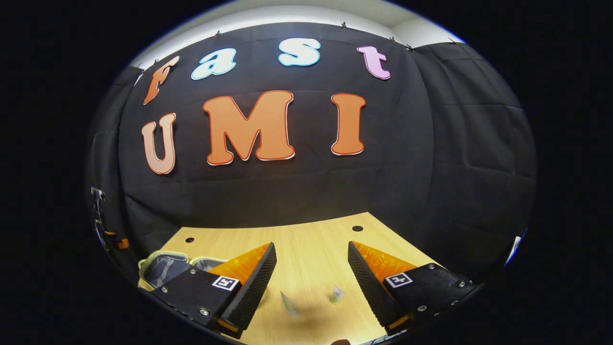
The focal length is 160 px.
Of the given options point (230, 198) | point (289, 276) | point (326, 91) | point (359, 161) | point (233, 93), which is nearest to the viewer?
point (289, 276)

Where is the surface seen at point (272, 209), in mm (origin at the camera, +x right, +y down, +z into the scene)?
(-157, 165, 670)

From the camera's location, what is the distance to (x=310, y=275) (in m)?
0.407

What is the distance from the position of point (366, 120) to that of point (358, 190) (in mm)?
386

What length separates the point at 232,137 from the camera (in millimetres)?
506

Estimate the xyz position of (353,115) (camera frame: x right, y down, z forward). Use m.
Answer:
(0.198, -0.298, 0.586)

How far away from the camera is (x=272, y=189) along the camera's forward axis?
2.071ft

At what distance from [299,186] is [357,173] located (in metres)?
0.279

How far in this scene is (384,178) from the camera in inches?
28.31

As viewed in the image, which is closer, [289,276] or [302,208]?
[289,276]

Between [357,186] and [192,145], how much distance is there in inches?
30.42

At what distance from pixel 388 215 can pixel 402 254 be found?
37.5cm

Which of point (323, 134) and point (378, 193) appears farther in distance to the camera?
point (378, 193)

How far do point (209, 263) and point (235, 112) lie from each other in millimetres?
624

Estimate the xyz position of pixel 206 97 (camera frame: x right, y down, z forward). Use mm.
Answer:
(-403, -360, 428)

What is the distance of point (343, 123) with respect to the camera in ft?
1.931

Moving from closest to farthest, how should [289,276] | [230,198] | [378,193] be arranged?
[289,276], [230,198], [378,193]

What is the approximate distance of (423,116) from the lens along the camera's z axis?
59.2cm

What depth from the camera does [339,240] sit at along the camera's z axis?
1.918 ft

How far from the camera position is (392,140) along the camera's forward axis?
660 millimetres

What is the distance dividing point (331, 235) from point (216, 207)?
545 millimetres

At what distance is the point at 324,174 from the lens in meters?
0.652

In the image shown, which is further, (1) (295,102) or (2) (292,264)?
(1) (295,102)
